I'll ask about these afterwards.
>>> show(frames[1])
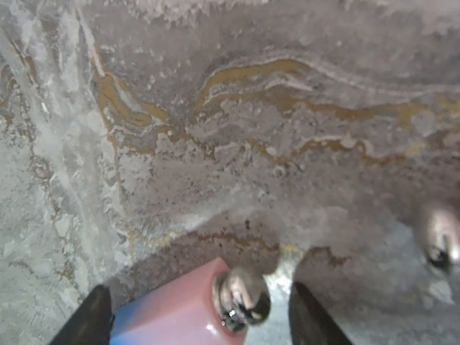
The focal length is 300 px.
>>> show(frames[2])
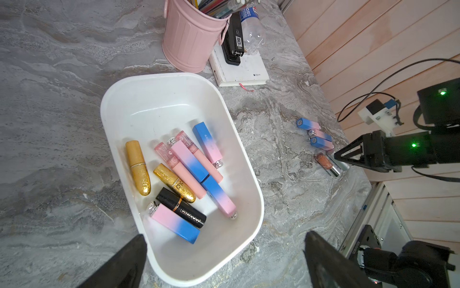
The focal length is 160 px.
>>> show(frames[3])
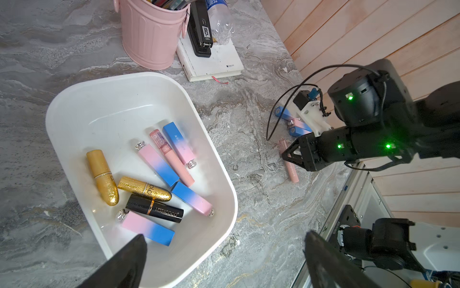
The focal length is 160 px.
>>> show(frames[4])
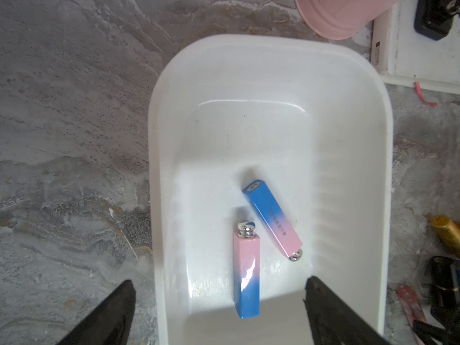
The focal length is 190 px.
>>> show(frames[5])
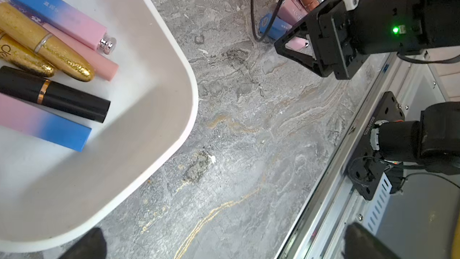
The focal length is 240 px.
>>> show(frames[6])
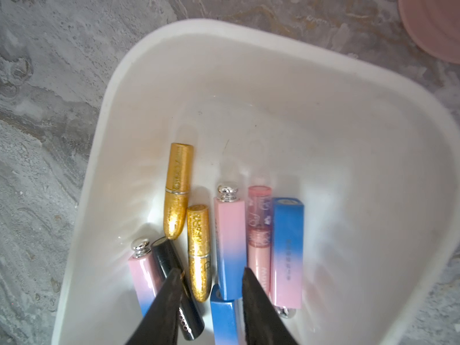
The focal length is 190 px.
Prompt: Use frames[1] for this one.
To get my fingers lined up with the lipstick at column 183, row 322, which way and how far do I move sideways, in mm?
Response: left by 6mm

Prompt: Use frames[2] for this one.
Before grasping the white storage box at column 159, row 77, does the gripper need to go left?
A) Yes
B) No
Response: A)

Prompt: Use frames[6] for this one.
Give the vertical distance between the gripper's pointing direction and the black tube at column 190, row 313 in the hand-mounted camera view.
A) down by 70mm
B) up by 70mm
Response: A)

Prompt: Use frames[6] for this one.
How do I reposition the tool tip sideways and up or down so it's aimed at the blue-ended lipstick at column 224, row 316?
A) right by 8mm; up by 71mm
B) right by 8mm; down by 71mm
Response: B)

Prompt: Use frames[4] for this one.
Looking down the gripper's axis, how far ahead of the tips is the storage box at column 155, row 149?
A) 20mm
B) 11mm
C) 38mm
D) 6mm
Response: C)

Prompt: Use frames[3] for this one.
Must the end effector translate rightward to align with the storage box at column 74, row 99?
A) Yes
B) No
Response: B)

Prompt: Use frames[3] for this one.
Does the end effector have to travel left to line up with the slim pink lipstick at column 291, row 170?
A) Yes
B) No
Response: B)

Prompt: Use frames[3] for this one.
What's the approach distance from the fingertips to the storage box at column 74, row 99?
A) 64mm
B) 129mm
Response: B)

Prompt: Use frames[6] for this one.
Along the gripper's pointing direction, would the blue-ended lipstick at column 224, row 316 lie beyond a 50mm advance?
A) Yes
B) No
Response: B)

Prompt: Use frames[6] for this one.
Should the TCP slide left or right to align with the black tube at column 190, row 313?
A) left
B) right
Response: A)

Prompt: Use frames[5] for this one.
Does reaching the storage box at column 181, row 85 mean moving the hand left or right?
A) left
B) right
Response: A)

